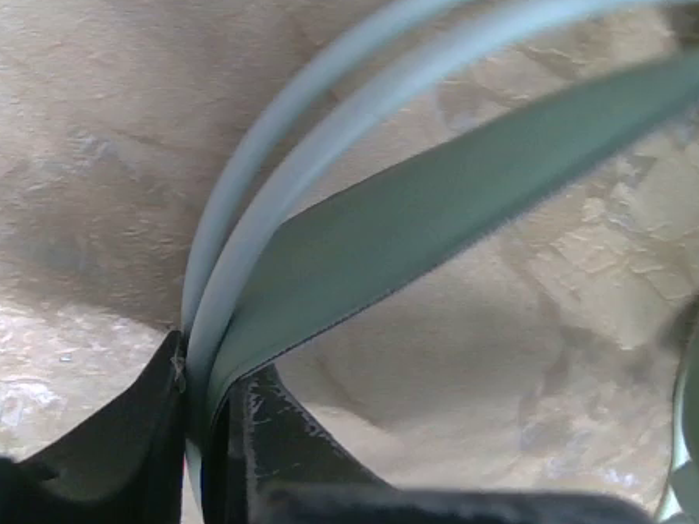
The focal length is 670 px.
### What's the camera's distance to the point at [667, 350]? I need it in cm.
22.7 centimeters

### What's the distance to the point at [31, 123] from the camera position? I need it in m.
0.118 meters

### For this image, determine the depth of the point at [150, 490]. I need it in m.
0.080 meters

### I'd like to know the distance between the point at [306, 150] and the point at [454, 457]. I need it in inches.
4.7 inches

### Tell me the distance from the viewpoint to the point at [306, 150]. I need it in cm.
13.5 centimeters

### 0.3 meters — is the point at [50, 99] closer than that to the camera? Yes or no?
yes

